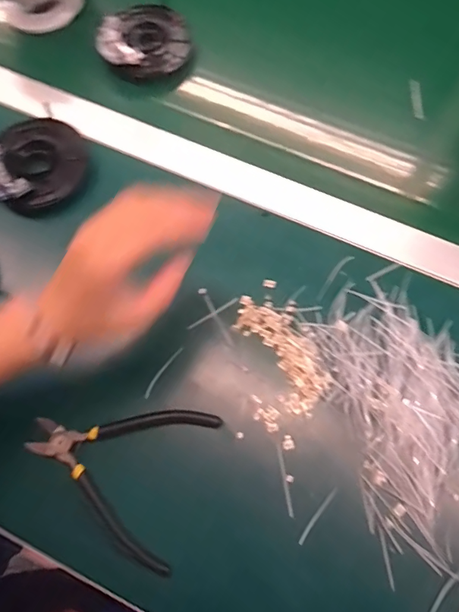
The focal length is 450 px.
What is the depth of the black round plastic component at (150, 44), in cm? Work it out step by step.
Edges: (95, 46), (194, 46)
Physical size across the line of sight: about 11.0 cm
Size in pixels = 194 - 95 = 99 px
Distance = focal length * physical size / size in pixels = 450 * 11.0 / 99 = 50.0 cm
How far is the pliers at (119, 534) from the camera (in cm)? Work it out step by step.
Edges: (36, 420), (222, 420)
Physical size across the line of sight: about 14.9 cm
Size in pixels = 222 - 36 = 186 px
Distance = focal length * physical size / size in pixels = 450 * 14.9 / 186 = 36.0 cm
